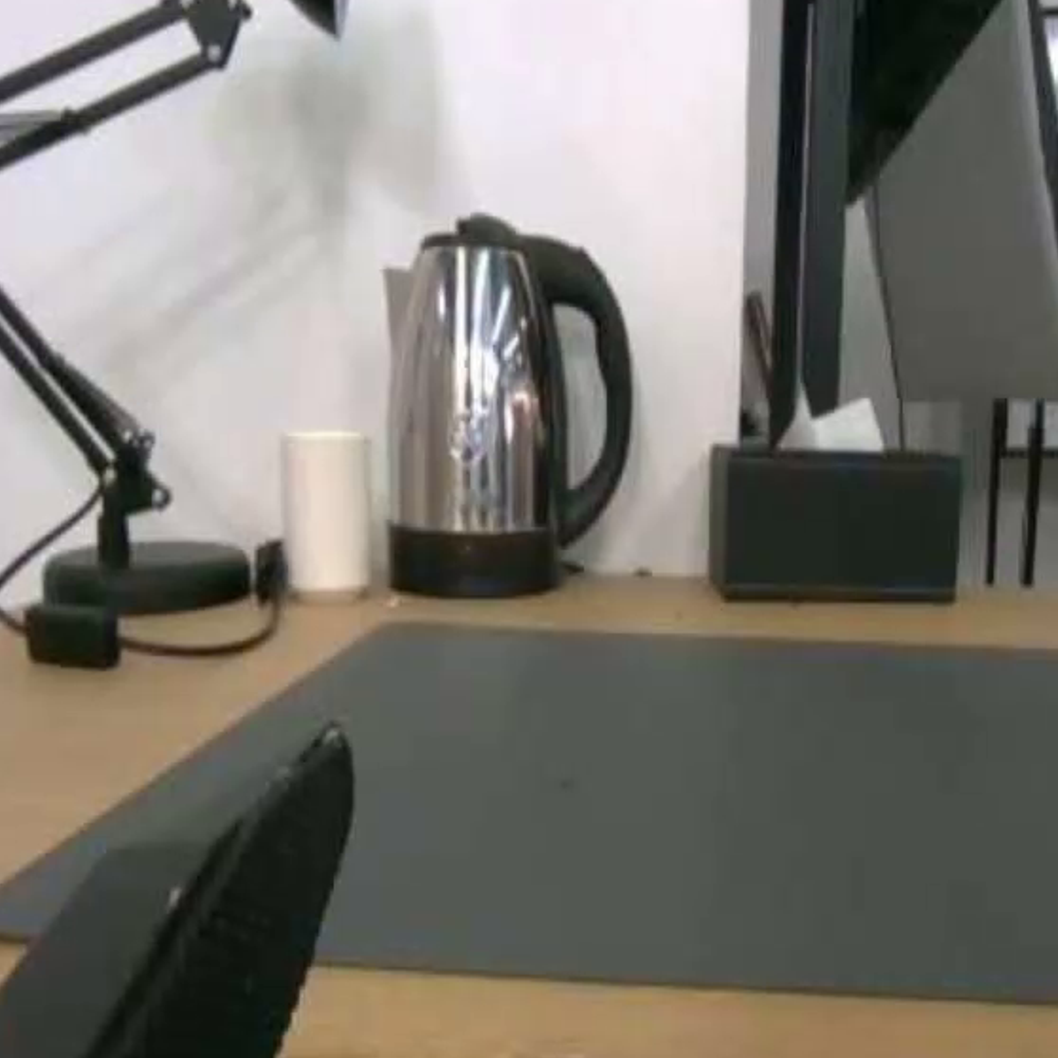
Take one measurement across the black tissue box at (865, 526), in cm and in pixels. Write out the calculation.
Real span ≈ 20.8 cm
Opposite edges: (712, 522), (960, 529)
Span in pixels = √((960 - 712)² + (529 - 522)²) = 248 px
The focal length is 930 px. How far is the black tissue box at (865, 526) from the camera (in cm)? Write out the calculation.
Depth = focal length × real span / span in pixels = 930 × 20.8 / 248 = 78.0 cm
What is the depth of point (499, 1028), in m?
0.23
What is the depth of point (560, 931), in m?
0.27
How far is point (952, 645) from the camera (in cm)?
64.4
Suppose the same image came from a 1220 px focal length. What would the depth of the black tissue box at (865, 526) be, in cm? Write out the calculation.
Depth = focal length × real span / span in pixels = 1220 × 20.8 / 248 = 102.3 cm
